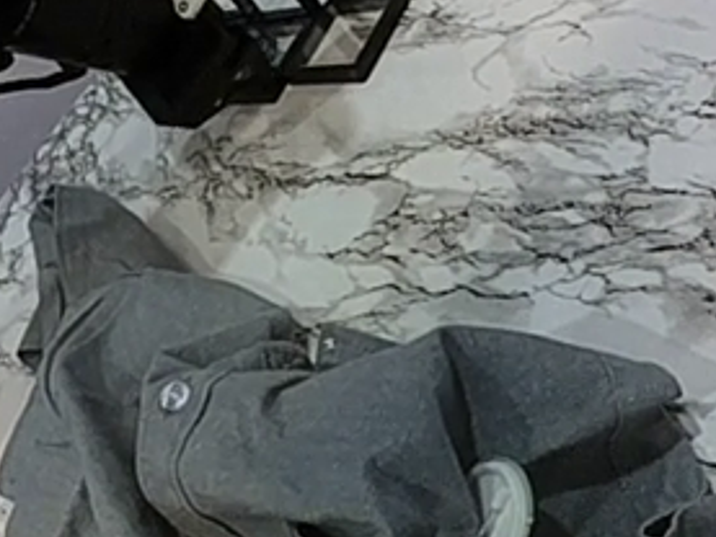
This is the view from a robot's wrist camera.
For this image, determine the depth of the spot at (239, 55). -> 478 mm from the camera.
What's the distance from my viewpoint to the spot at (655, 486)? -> The depth is 289 mm.
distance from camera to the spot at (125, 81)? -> Its depth is about 470 mm.
